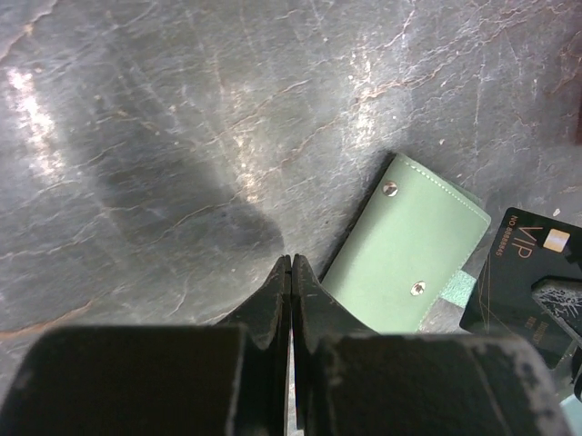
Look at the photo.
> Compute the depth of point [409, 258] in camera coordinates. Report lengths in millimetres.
Maybe 176 mm.
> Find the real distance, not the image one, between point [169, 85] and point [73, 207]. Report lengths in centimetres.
It's about 5 cm.
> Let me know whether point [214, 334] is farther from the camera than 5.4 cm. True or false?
false
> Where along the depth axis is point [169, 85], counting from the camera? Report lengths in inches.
Somewhere near 4 in.
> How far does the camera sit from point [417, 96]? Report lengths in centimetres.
It's about 16 cm away.
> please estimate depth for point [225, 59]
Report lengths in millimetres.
It's roughly 118 mm from the lens.
